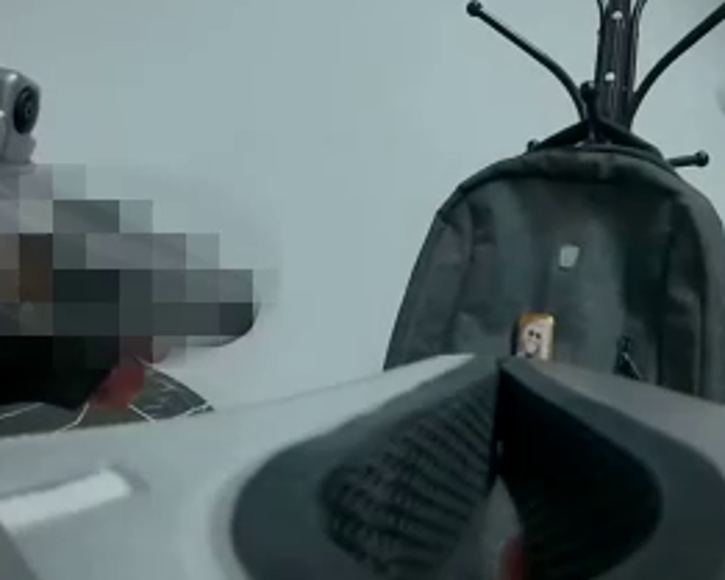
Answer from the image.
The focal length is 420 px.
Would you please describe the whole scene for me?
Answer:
The grey gripper fills the bottom of the view, with its two dark, ridged fingers in front of a plain pale wall. On the right, a dark backpack hangs from a black stand with curved arms. On the left there is a pixelated area, with part of a grey camera-like device above it and some dark and red material below.
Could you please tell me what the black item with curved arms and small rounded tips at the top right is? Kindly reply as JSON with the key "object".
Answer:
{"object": "coat rack"}
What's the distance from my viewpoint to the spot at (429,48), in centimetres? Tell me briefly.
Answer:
That's 108.1 centimetres.
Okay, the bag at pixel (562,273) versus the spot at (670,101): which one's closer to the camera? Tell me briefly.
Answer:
The bag at pixel (562,273) is in front.
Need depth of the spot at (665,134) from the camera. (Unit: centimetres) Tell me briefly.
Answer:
It's about 106.8 centimetres away.
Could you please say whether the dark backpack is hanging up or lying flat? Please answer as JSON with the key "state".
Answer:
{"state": "hanging up"}
